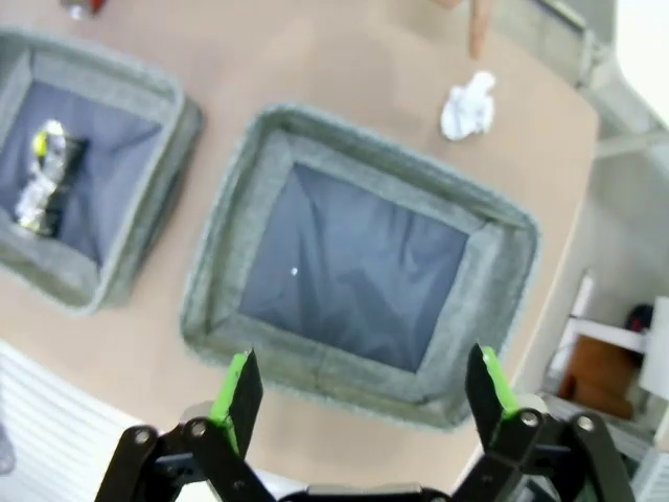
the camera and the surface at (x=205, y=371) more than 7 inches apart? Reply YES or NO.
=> YES.
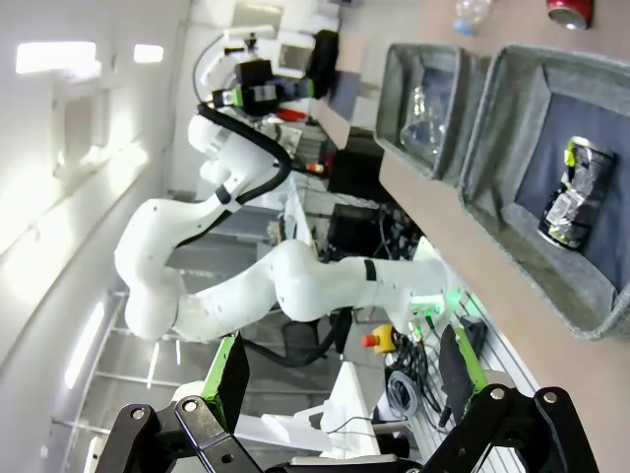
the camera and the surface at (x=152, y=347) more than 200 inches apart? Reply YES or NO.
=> NO.
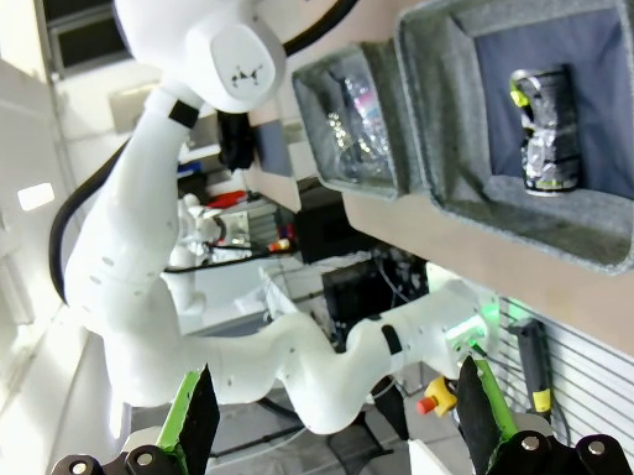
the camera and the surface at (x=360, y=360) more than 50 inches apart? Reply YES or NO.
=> NO.
